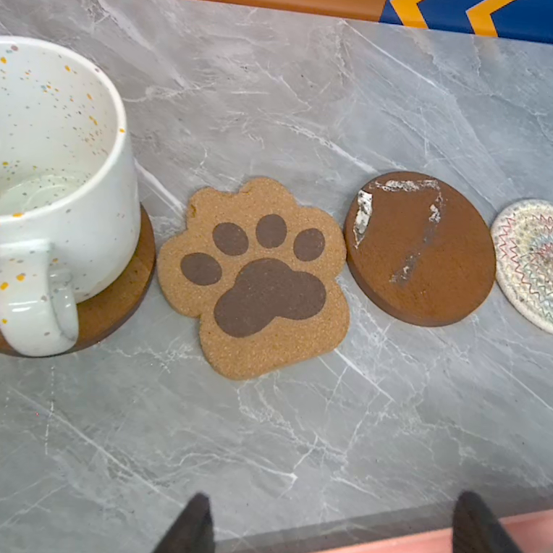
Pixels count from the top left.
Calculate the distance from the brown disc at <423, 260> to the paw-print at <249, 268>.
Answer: approx. 11.5 centimetres
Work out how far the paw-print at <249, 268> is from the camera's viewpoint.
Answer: approx. 29.8 centimetres
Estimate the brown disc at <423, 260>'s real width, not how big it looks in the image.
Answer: approx. 10.8 centimetres
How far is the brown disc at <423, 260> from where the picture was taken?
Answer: approx. 32.6 centimetres
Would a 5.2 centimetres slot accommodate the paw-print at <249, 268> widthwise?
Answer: no
